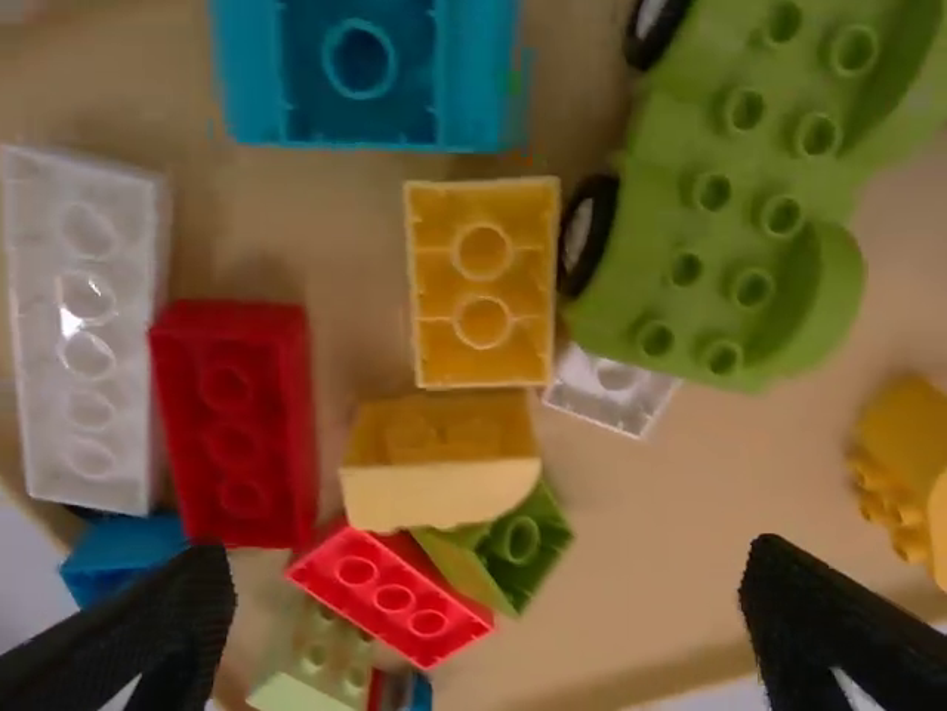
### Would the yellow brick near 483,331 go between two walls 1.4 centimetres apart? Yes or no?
no

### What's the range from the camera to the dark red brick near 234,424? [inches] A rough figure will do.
6 inches

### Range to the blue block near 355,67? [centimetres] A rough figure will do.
11 centimetres

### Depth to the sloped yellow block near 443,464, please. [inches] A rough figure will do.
6 inches

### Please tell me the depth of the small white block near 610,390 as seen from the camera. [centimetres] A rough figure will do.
16 centimetres

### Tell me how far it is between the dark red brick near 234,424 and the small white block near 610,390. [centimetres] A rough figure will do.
10 centimetres

